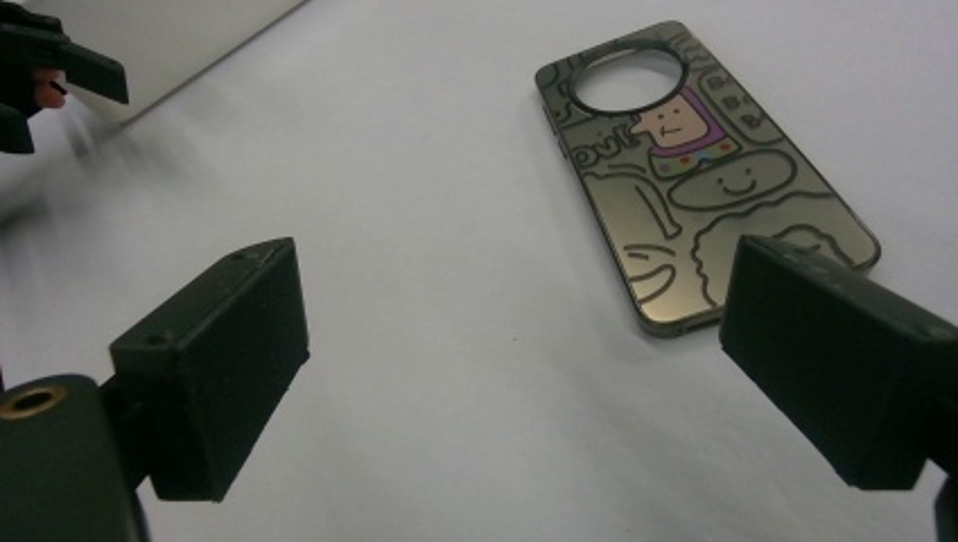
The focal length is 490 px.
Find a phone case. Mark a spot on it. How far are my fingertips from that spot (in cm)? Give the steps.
Where the fingertips would meet: at (517, 299), depth ≈ 11.2 cm
Phone case: at (697, 175), depth ≈ 18.9 cm
Forward = object depth − fingertip depth = 18.9 − 11.2 = 7.7 cm
Right of the fingertips ≈ 7.6 cm
Down from the fingertips ≈ -4.3 cm
Total distance = √(forward² + right² + down²) = √(7.7² + 7.6² + (-4.3)²) = 11.6 cm
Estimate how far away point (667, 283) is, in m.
0.168
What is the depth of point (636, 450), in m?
0.149
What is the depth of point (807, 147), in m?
0.193
